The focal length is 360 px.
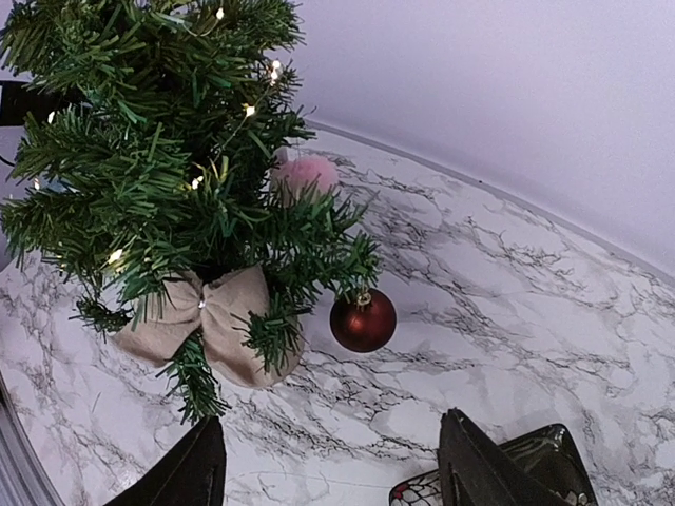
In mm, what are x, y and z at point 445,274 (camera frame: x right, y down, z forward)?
(146, 31, 439)

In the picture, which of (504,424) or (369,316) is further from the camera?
(504,424)

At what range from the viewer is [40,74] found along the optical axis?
124 millimetres

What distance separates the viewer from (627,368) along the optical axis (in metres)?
0.322

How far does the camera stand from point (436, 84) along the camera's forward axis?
503 millimetres

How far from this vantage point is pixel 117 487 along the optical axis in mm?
288

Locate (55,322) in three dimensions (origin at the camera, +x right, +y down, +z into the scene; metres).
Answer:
(-0.410, 0.108, 0.432)

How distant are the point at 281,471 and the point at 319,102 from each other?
0.631m

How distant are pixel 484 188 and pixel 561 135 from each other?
152 millimetres

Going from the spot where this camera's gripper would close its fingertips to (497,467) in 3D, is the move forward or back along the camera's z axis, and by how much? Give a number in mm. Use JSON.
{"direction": "back", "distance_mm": 32}

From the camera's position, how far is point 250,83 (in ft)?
0.603

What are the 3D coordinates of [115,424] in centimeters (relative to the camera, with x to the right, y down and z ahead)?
(-24.5, 20.1, 33.6)

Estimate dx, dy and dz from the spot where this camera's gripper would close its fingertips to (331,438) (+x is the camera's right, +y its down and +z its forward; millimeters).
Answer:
(2, 133, 231)

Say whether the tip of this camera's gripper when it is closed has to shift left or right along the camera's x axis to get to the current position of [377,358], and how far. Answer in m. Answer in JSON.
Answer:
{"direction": "right", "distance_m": 0.051}

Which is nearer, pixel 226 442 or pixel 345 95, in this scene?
pixel 226 442

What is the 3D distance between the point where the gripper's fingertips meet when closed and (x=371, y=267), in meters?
0.117

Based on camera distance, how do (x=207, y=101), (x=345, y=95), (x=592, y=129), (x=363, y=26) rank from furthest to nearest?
1. (x=345, y=95)
2. (x=363, y=26)
3. (x=592, y=129)
4. (x=207, y=101)

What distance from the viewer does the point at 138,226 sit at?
13.3 centimetres

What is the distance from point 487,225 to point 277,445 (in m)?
0.396

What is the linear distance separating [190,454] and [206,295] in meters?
0.158

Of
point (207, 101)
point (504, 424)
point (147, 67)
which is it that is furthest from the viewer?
point (504, 424)

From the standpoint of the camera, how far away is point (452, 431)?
0.085m

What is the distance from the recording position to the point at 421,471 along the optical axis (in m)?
0.294

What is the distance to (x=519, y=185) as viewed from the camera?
52.5 cm

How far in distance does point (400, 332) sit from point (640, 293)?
14.43 inches

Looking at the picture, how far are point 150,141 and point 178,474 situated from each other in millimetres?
152

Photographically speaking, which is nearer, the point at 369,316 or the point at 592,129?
the point at 369,316
